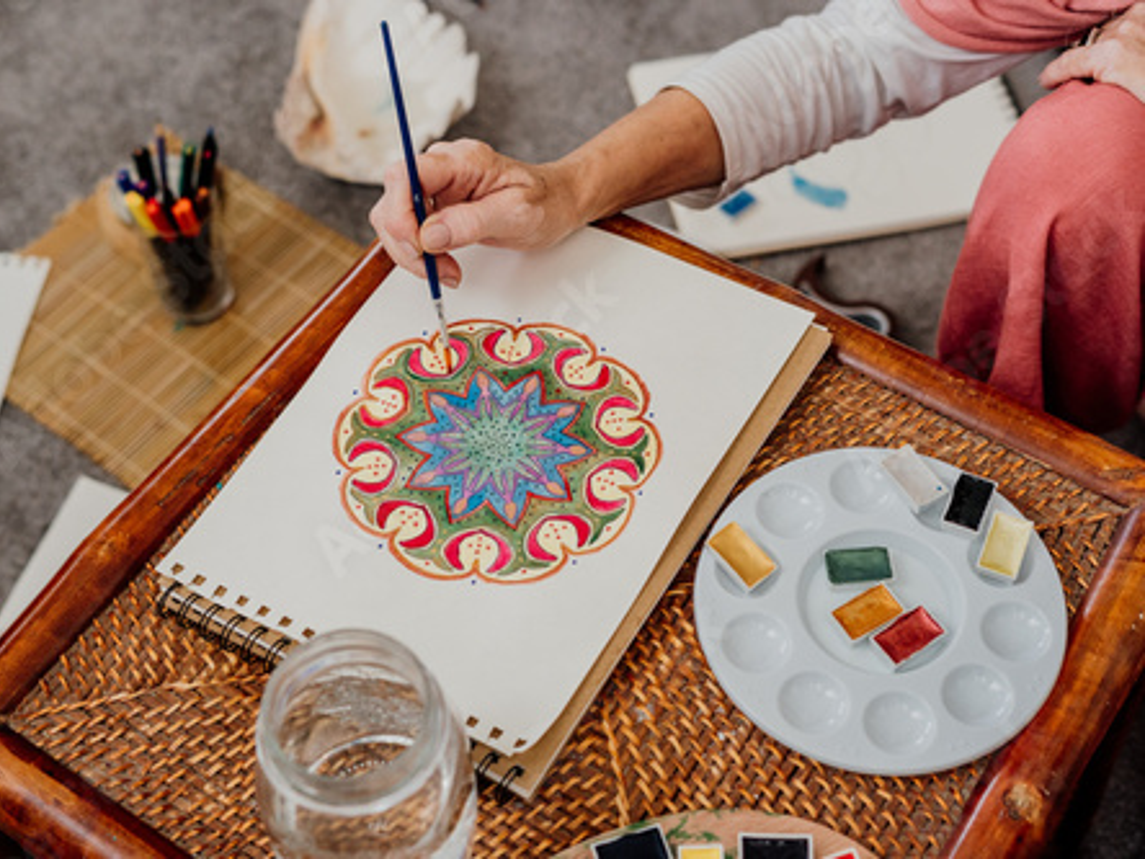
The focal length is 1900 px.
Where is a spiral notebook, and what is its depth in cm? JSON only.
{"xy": [488, 550], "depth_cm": 85.8}
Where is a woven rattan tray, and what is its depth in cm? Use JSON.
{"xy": [620, 749], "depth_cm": 81.1}
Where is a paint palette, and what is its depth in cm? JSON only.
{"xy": [862, 679], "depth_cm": 81.2}
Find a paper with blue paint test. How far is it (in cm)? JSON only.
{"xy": [854, 179], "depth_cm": 149.5}
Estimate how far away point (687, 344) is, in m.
0.91
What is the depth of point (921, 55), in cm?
103.9
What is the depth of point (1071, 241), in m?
0.96
